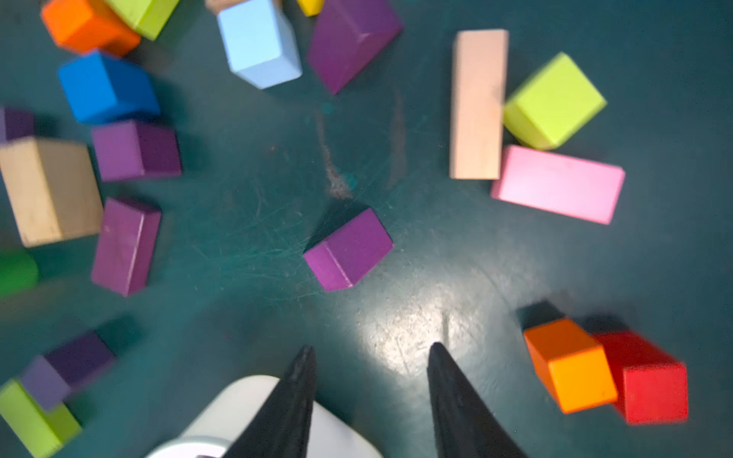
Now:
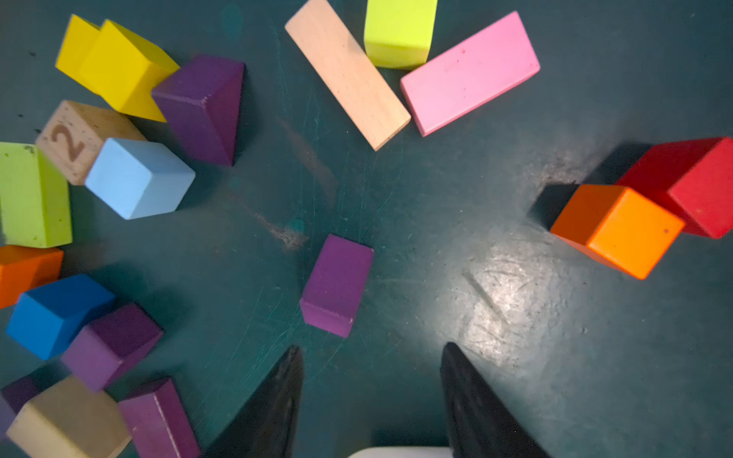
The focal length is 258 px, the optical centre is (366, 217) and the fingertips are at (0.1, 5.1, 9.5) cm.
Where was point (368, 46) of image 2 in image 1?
[512, 106]
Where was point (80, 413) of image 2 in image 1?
[68, 181]
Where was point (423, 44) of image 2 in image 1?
[551, 139]
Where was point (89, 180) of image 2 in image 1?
[224, 14]
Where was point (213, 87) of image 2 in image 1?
[376, 30]
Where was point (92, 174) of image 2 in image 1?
[230, 11]
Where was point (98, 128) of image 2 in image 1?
out of view
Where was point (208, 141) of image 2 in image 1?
[336, 64]
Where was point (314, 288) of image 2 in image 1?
[338, 240]
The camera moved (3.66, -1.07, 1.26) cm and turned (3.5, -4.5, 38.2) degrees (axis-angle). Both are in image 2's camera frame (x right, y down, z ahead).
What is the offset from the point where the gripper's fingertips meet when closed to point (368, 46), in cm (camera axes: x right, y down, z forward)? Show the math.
Match in image 1: (512, 106)
Lens distortion: small, but non-square pixels can throw off triangulation
Depth by eye ~ 12.1 cm
Right of the camera ~ 0.1 cm
Down from the camera ~ -7.5 cm
Offset = (right, down, depth) - fingertips = (0.1, -7.5, 12.1) - (0.1, 5.1, 9.5) = (0.0, -12.6, 2.6) cm
Would the fingertips close on that exact spot? no
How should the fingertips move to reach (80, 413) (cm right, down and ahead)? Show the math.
Match in image 1: (68, 181)
Lens distortion: small
Without the rotation = (68, 181) rotated by (-3.5, 4.5, -38.2) degrees = (149, 371)
Disparity in x = 149 - 80 = 69 px
Pixels from centre = 149 - 366 = -217 px
Depth = (focal length * move right - pixels from centre * move ahead) / disparity = (258 * 3.66 - (-217) * 1.26) / 69 = (944.28 - (-273.42)) / 69 = 1217.7 / 69 = 17.6 cm
Right of the camera ~ -19.5 cm
Down from the camera ~ 12.5 cm
Offset = (right, down, depth) - fingertips = (-19.5, 12.5, 17.6) - (0.1, 5.1, 9.5) = (-19.6, 7.4, 8.1) cm
Would the fingertips close on that exact spot? no
